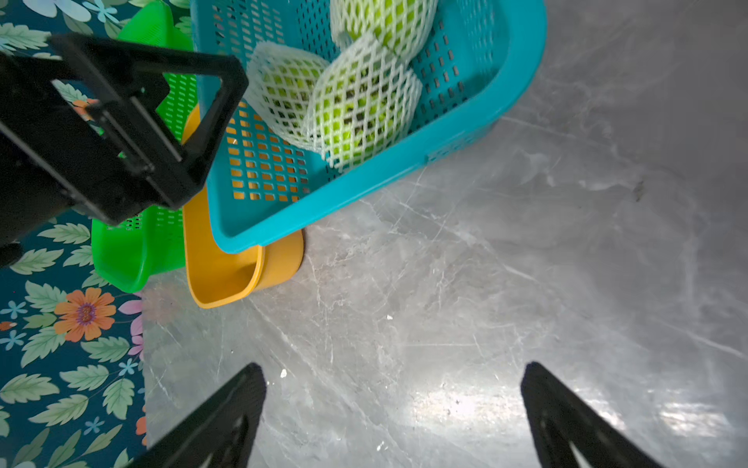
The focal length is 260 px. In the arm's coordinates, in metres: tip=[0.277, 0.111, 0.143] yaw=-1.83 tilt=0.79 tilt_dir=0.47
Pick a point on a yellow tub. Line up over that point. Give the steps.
Yellow tub: at (226, 280)
Where the gripper would land: (482, 311)
Gap right in the image ≈ -0.326 m
Gap up in the image ≈ 0.006 m
Image right, in the arm's axes = (cos(yaw), sin(yaw)) = (cos(-1.83), sin(-1.83)) = (-0.256, -0.967)
Image up, in the arm's axes = (-sin(yaw), cos(yaw)) = (0.967, -0.256)
Move = gap right * image right + gap up * image up = -0.326 * (-0.256, -0.967) + 0.006 * (0.967, -0.256) = (0.089, 0.314) m
New position = tip + move = (0.277, 0.111) + (0.089, 0.314) = (0.366, 0.425) m
Length of the move = sqrt(0.089^2 + 0.314^2) = 0.326 m
Already lined up (within 0.02 m)? 0.326 >= 0.02, so no
